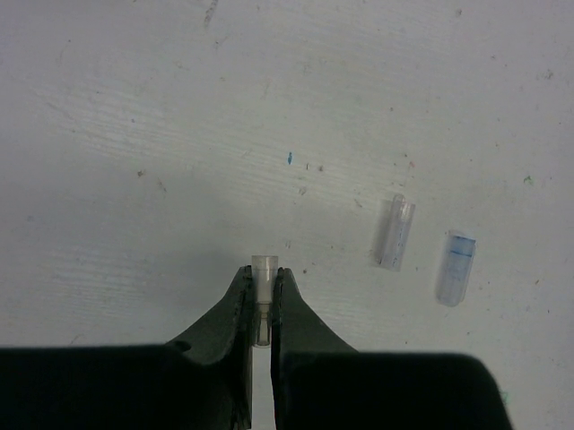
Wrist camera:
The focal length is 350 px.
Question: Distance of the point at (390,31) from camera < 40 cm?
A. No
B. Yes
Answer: B.

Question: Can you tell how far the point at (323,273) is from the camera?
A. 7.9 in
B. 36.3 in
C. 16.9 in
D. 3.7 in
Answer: A.

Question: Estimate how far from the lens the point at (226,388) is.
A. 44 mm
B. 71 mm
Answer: B.

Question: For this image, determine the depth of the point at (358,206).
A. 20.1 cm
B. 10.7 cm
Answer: A.

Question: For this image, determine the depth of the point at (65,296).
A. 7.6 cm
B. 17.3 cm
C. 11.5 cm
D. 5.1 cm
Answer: B.

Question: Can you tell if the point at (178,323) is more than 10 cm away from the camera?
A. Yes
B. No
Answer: A.

